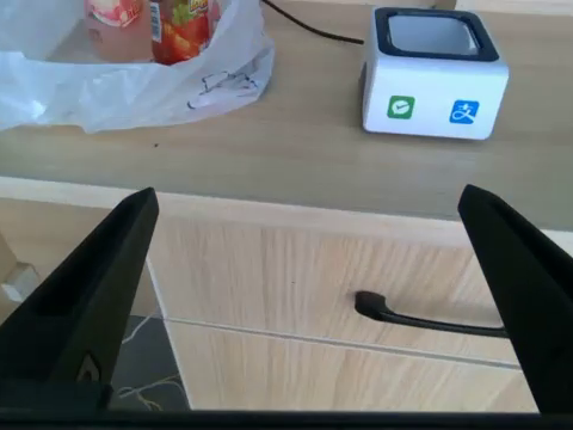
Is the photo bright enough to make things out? Yes, the scene is lit well enough to see the main objects clearly.
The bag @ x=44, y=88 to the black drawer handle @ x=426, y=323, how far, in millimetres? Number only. 282
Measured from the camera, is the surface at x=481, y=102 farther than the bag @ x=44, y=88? Yes.
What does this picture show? A gripper's two black fingers are in front of a light wooden cabinet with a black-handled drawer, and on top of it are a white plastic bag holding drinks and a small white device with green and blue logos.
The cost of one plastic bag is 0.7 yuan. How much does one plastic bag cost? One plastic bag costs 0.7 yuan.
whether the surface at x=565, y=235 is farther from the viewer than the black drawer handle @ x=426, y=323 No.
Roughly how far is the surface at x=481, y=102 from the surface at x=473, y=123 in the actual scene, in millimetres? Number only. 16
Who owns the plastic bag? The photo doesn't show who owns the bag.
